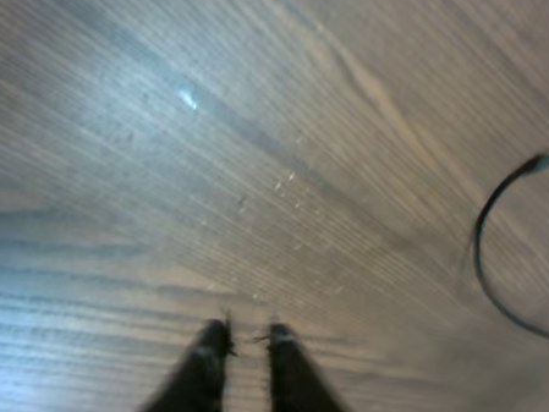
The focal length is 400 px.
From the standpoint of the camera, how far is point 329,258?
11.09 inches

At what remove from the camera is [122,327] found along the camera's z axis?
22.0cm

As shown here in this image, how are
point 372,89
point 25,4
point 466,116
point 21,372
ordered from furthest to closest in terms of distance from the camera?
1. point 466,116
2. point 372,89
3. point 21,372
4. point 25,4

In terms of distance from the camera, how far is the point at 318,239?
272mm

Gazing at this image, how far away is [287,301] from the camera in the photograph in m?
0.273

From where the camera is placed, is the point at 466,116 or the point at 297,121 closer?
the point at 297,121

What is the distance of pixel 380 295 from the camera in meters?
0.317

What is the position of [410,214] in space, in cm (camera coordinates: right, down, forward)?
(10.3, 0.6, 31.0)

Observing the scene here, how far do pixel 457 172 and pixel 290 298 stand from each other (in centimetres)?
17.1

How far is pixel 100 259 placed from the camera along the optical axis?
8.08 inches

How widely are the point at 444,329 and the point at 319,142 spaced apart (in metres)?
0.230

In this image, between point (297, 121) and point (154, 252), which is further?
point (297, 121)

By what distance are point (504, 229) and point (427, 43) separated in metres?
0.198

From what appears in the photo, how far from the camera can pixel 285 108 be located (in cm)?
23.6

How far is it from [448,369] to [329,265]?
0.203 metres

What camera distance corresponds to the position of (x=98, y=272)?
20.6cm

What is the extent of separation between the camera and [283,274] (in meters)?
0.265

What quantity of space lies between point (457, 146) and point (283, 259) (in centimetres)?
17.0

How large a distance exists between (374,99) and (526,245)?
0.251 m

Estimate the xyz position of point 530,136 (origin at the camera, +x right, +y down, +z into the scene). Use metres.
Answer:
(0.226, -0.062, 0.361)

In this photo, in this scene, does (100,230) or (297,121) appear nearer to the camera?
(100,230)

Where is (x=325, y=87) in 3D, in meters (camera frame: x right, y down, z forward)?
(0.031, -0.073, 0.246)

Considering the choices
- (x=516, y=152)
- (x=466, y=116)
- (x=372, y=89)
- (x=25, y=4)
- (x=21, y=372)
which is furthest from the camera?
(x=516, y=152)
